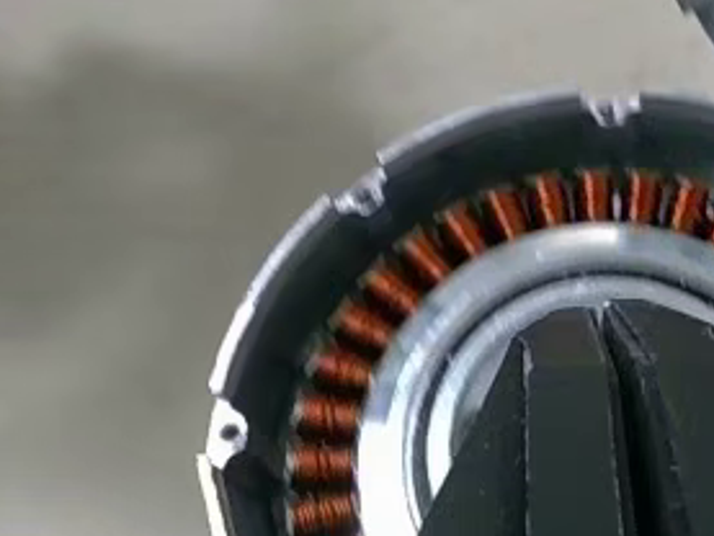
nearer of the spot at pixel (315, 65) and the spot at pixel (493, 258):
the spot at pixel (493, 258)
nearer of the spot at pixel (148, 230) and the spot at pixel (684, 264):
the spot at pixel (684, 264)
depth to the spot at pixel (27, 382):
165 mm
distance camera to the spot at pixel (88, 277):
171 mm
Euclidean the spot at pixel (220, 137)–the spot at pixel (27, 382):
50 mm
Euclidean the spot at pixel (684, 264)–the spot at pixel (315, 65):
87 mm
